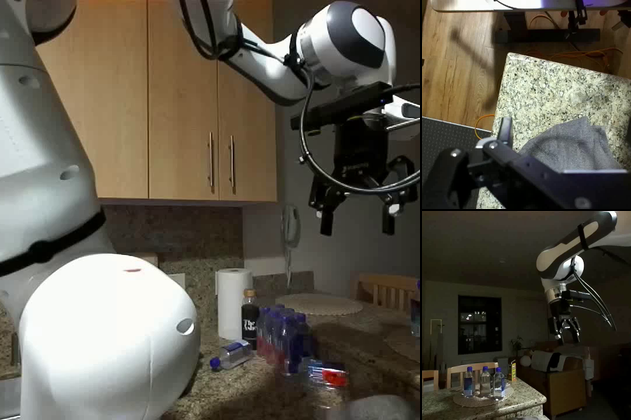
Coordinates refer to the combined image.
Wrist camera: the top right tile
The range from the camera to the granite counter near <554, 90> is 24.4 in.
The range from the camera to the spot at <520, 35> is 51.6 in.
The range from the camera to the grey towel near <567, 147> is 23.7 in.
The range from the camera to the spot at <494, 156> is 4.2 in.
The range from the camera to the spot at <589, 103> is 24.4 in.
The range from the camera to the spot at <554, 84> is 24.4 in.
